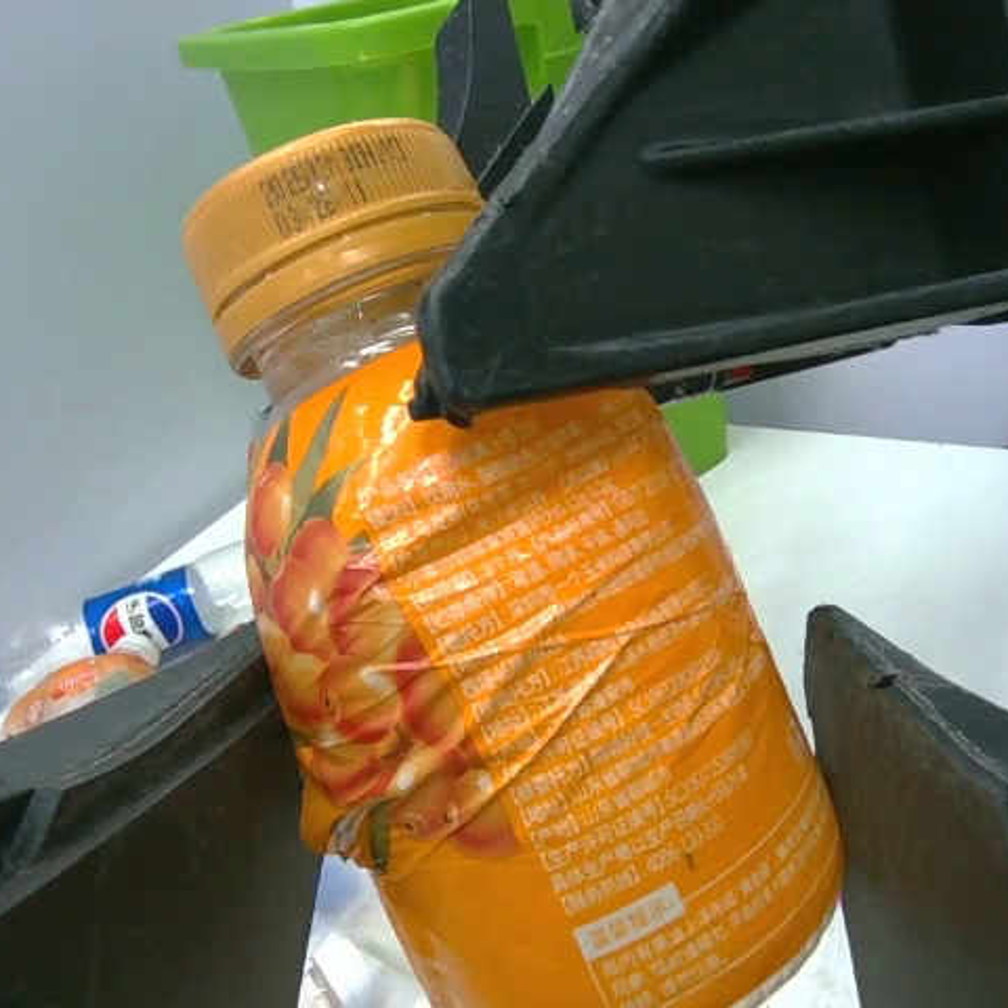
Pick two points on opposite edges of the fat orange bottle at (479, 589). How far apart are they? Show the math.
True size ≈ 5.7 cm
Edge pixels: (272, 676), (700, 498)
Size in the image = √((700 - 272)² + (676 - 498)²) = 464 px
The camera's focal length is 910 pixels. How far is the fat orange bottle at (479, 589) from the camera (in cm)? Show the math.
Distance = focal length · true size / size in the image = 910 · 5.7 / 464 = 11.2 cm
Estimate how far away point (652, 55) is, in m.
0.100
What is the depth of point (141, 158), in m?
0.730
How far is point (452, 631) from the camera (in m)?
0.101
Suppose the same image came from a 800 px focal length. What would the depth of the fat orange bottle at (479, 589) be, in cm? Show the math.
Distance = focal length · true size / size in the image = 800 · 5.7 / 464 = 9.8 cm
